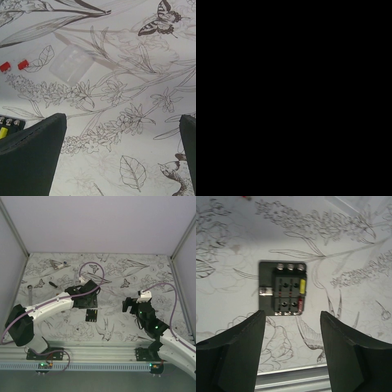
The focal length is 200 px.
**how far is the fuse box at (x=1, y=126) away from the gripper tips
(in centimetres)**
24.8 cm

